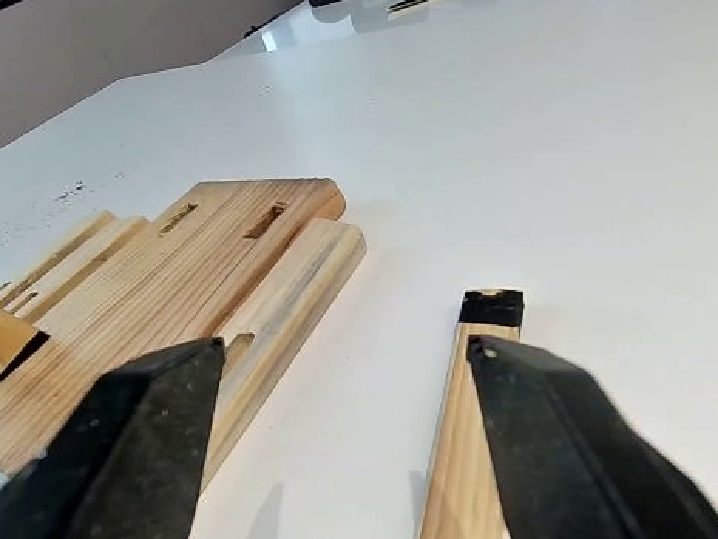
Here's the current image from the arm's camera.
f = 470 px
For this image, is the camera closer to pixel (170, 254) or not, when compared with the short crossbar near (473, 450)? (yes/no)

no

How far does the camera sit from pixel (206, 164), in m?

approx. 0.476 m

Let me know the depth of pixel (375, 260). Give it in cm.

approx. 26.6 cm

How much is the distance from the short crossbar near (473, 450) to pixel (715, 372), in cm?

approx. 8.7 cm

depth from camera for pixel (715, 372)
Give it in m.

approx. 0.154 m

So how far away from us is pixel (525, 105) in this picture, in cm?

approx. 35.3 cm

